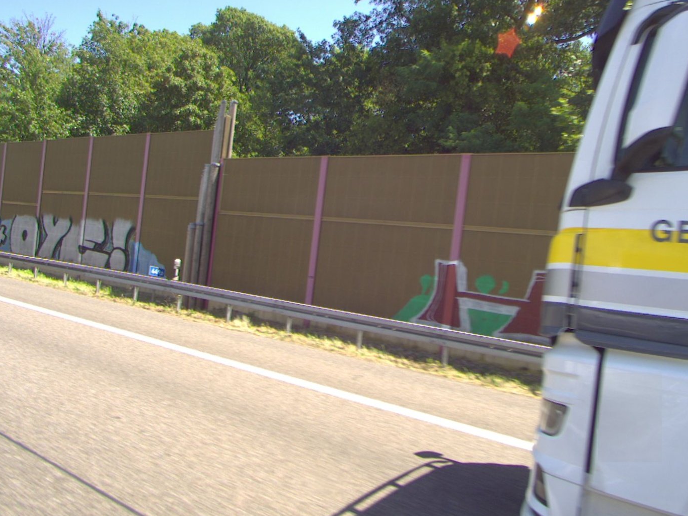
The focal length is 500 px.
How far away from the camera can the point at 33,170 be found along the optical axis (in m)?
25.3

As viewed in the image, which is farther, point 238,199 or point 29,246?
point 29,246

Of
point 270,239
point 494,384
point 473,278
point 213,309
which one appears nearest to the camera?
point 494,384

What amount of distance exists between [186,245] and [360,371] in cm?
1251

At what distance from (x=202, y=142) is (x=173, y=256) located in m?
4.25

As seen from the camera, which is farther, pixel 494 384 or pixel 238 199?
pixel 238 199

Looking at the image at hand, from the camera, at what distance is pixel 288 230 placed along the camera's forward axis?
14096mm

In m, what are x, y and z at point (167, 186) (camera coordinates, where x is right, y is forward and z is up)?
(-6.79, 19.57, 2.65)

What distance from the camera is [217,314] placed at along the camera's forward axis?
14478 millimetres

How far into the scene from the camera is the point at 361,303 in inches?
495

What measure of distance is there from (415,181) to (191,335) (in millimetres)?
6122

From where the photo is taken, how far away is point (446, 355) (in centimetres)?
952

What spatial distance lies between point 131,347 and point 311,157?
750 centimetres

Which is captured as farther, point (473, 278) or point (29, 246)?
point (29, 246)

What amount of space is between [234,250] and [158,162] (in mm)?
6969

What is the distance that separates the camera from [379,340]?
12189mm

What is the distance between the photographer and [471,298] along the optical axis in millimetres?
11010

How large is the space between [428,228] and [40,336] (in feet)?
26.1

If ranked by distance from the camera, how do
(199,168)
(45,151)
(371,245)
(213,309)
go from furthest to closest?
(45,151) > (199,168) > (213,309) > (371,245)

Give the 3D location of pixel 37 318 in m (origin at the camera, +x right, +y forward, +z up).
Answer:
(-5.85, 9.70, -1.12)

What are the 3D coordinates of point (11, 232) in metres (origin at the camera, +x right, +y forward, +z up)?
(-17.00, 26.18, 1.24)

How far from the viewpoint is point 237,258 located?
15.1 metres

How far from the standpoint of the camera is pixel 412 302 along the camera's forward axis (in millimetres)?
11788
